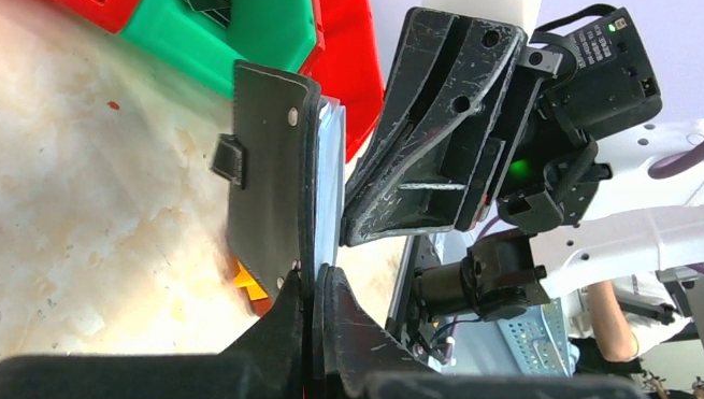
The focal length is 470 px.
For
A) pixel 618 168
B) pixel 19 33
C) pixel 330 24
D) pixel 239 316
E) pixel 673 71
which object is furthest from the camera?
pixel 673 71

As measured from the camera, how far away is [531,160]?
0.328m

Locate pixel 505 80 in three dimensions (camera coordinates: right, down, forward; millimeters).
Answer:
(71, -55, 224)

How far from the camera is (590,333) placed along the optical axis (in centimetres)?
141.4

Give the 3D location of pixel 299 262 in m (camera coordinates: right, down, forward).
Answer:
(-0.015, 0.018, 0.129)

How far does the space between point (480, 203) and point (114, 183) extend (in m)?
0.198

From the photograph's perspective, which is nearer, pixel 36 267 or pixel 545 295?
pixel 36 267

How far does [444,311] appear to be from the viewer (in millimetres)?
550

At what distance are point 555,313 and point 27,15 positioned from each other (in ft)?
3.543

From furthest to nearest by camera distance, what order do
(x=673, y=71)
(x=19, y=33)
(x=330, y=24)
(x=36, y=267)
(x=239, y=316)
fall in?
(x=673, y=71), (x=330, y=24), (x=239, y=316), (x=19, y=33), (x=36, y=267)

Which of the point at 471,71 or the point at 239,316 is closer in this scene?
the point at 471,71

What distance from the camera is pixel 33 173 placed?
21.0 cm

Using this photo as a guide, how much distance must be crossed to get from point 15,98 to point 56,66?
0.033 metres

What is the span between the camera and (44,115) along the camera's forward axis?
0.729ft

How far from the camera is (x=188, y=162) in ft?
0.995

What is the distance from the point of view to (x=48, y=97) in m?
0.227

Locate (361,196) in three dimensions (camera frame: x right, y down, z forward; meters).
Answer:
(0.004, -0.001, 0.194)

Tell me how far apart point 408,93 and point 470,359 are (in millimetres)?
578

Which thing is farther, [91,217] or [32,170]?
[91,217]

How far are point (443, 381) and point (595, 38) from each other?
11.56 inches

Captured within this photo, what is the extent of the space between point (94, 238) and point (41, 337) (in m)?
0.055

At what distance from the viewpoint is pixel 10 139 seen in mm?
204

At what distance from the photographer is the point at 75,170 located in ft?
0.754
